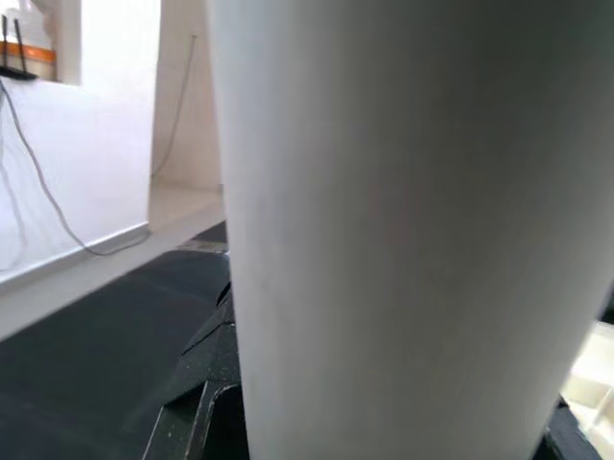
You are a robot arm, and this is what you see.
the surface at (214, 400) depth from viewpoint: 6.2 cm.
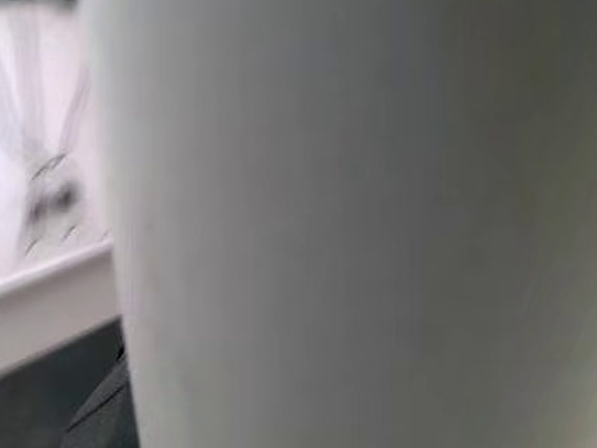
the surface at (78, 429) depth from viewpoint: 7.1 cm.
